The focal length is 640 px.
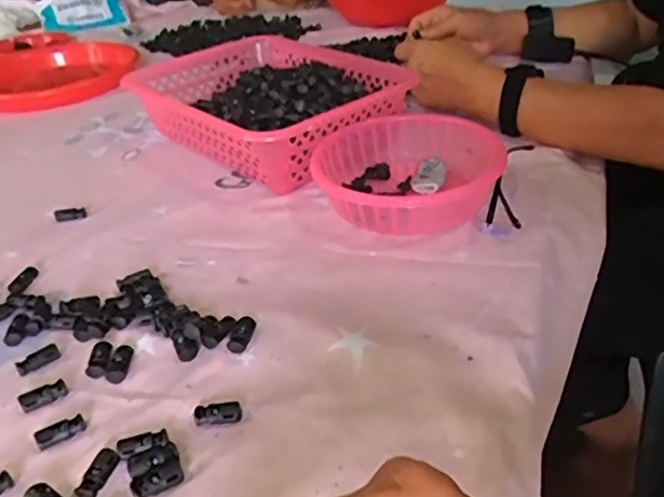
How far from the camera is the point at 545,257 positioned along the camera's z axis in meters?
0.486

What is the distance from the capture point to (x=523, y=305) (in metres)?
0.447

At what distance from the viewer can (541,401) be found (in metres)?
0.379

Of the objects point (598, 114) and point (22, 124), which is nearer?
point (598, 114)

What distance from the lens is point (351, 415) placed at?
0.381 metres

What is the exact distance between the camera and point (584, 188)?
1.937 feet

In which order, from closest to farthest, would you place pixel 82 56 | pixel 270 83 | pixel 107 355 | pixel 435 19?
pixel 107 355 → pixel 270 83 → pixel 435 19 → pixel 82 56

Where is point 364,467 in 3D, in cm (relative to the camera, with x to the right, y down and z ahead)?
(1.8, 12.0, 34.9)

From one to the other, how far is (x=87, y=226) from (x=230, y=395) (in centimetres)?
28.1

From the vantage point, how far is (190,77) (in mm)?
790

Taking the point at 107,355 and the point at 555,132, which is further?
the point at 555,132

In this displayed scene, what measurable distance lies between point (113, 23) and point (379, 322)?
0.983 meters

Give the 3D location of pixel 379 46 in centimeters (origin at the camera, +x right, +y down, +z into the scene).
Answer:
(7.3, -30.8, 97.3)

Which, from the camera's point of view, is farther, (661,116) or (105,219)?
(105,219)

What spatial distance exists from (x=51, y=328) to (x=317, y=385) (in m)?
0.209

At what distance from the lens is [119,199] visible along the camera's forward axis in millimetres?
654

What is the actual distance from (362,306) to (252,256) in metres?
0.120

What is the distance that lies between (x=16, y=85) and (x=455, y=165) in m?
0.703

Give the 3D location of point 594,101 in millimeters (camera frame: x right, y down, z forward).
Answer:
(248, -139, 588)

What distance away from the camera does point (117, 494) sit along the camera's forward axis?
354 millimetres

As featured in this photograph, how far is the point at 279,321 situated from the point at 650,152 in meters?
0.392

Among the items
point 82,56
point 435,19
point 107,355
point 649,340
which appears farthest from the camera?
point 82,56

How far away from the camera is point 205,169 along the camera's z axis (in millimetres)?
686
